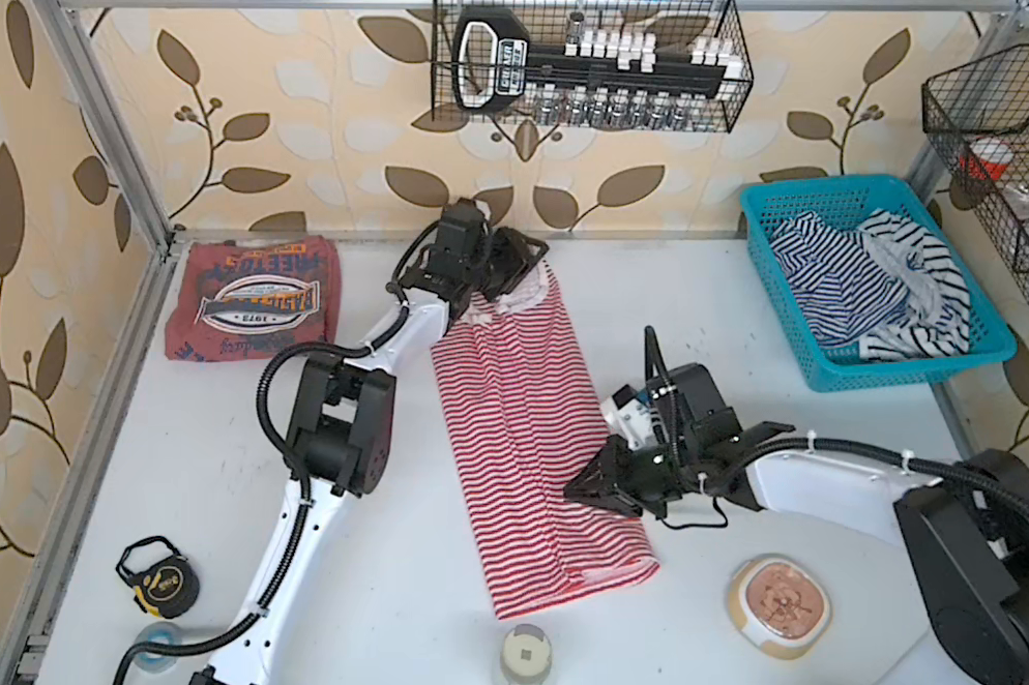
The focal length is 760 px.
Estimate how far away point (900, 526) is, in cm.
49.9
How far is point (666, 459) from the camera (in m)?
0.795
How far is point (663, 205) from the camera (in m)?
1.220
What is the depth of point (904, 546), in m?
0.502
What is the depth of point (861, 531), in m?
0.579
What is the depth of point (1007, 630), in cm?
45.7
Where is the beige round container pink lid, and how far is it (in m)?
(781, 605), 0.835 m
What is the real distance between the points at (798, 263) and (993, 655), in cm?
75.5
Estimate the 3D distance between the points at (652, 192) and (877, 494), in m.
0.742
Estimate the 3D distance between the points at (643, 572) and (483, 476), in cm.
22.0
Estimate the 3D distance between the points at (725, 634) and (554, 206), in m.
0.667
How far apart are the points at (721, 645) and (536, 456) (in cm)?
29.9
